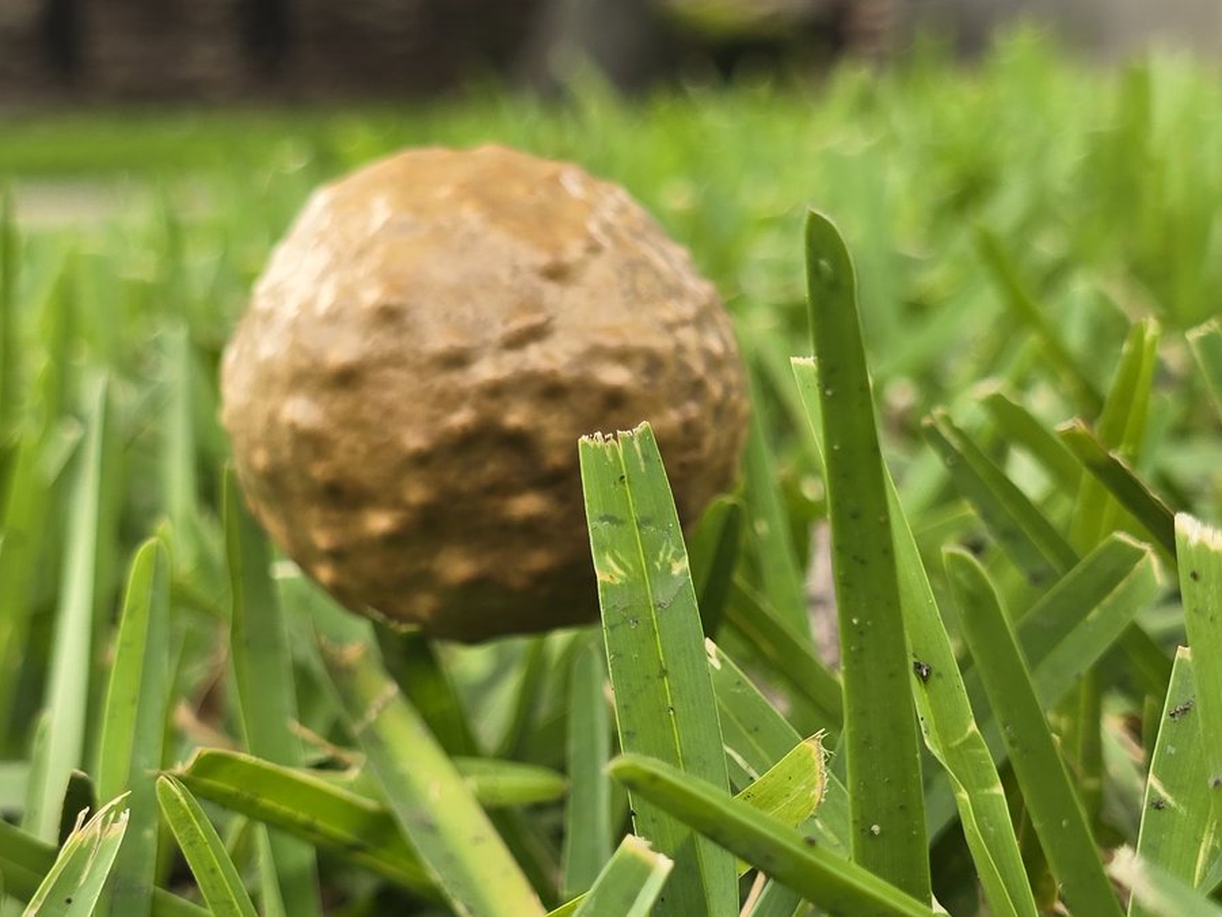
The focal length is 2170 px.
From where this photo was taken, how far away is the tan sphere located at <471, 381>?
Estimated at 19.3 centimeters.

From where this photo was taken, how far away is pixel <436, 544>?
It's about 19.6 centimeters away.

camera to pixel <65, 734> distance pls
Close to 20.6 centimeters.

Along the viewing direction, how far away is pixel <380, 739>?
Maybe 20.0 centimeters.

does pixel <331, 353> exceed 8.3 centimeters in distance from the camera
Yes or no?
Yes

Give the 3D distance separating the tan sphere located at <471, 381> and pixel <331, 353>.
Around 1.3 centimeters, point to point.

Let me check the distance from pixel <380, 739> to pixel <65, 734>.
3.1 centimeters or so.

